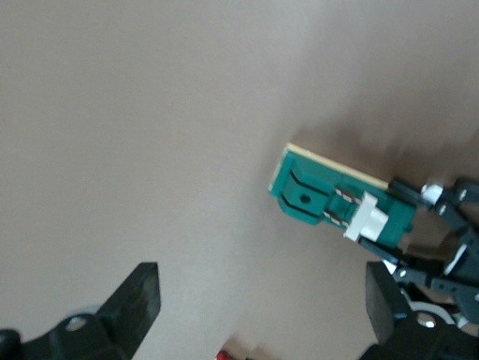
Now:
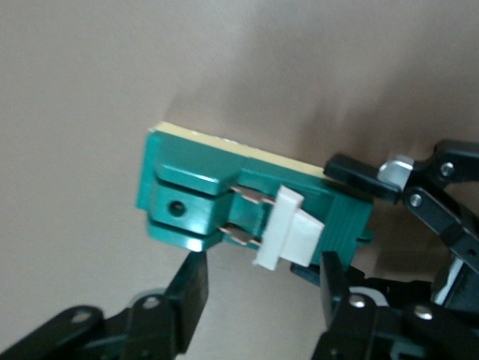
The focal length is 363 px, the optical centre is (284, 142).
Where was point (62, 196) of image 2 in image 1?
[213, 180]
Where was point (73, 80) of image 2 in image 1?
[237, 111]
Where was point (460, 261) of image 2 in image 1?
[464, 246]
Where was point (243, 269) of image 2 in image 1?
[322, 240]
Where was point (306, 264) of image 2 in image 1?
[374, 240]
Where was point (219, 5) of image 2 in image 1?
[337, 79]
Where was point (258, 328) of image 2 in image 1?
[325, 280]
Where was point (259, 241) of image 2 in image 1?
[348, 223]
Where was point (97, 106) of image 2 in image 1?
[249, 128]
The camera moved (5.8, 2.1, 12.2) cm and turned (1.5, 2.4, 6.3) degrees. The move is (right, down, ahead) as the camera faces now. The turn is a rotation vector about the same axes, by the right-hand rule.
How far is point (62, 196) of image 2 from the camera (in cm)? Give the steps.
Same point in image 1: (213, 180)
Lens distortion: small
With the camera's turn undone = (213, 180) rotated by (-1.5, -2.4, -6.3) degrees = (202, 199)
Parallax in x = 202 − 62 = 140 px
Pixels from centre = 202 − 284 = -82 px
Depth = (focal length × move right − pixels from centre × move ahead) ÷ parallax = (363 × 5.8 − (-82) × 12.2) ÷ 140 = (2105.4 − (-1000.4)) ÷ 140 = 3105.8 ÷ 140 = 22.2 cm
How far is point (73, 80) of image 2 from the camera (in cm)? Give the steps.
Same point in image 1: (237, 111)
Lens distortion: small
With the camera's turn undone = (237, 111) rotated by (-1.5, -2.4, -6.3) degrees = (219, 127)
Parallax in x = 219 − 73 = 146 px
Pixels from centre = 219 − 284 = -65 px
Depth = (focal length × move right − pixels from centre × move ahead) ÷ parallax = (363 × 5.8 − (-65) × 12.2) ÷ 146 = (2105.4 − (-793)) ÷ 146 = 2898.4 ÷ 146 = 19.9 cm
